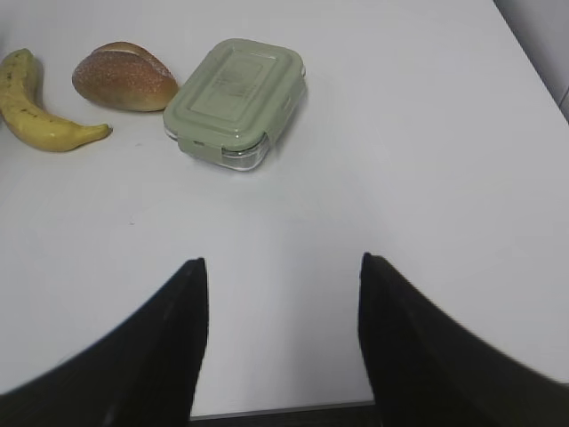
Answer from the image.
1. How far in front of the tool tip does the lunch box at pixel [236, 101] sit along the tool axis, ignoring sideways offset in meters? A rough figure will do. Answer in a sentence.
To be level with the lunch box, the gripper must still advance 0.31 meters.
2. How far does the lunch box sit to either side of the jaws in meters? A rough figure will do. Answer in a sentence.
The off-center distance of the lunch box from the gripper centerline is 0.04 meters to the left.
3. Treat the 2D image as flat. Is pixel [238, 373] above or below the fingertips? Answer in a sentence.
In the 2D image, pixel [238, 373] is below the fingertips.
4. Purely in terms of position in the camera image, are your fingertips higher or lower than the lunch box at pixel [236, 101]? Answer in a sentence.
In the camera image, the fingertips appear lower than the lunch box at pixel [236, 101].
